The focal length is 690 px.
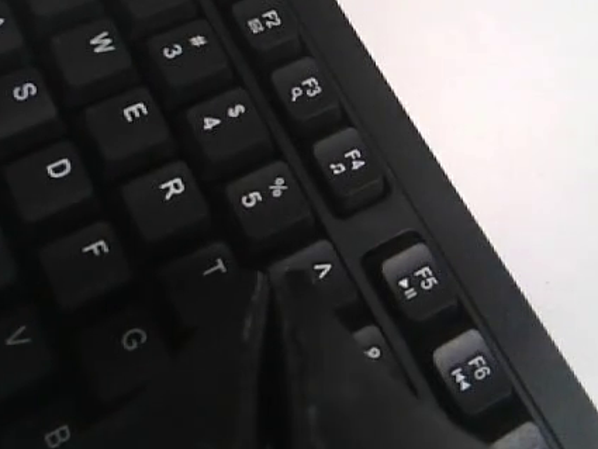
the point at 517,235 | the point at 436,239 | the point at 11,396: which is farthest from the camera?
the point at 517,235

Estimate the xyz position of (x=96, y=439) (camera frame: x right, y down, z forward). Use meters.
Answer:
(-0.019, 0.020, 0.067)

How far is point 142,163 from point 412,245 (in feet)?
0.193

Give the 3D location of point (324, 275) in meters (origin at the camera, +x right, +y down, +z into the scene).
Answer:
(0.005, 0.010, 0.139)

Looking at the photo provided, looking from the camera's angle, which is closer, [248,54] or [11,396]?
[11,396]

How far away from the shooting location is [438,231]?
14.8 cm

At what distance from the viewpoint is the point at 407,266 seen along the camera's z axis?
0.142m

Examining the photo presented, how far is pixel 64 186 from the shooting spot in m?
0.138

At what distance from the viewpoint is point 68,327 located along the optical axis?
13.2 cm

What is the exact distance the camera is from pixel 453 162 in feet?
0.583

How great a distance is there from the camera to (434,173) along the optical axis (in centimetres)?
15.2

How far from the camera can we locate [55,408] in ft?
0.420

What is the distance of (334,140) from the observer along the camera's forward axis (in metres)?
0.148

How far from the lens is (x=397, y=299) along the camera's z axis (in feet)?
0.459

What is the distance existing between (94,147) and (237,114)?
0.100ft

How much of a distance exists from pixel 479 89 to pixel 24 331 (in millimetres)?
126

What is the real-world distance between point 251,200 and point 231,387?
0.220 ft

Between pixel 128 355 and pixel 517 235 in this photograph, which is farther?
pixel 517 235

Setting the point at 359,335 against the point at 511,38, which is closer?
the point at 359,335

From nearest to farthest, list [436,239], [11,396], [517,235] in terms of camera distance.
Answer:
[11,396], [436,239], [517,235]

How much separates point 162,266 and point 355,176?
44mm

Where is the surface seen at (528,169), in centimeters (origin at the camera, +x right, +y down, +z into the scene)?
(5.8, -1.4, 18.1)

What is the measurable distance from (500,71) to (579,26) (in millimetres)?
29
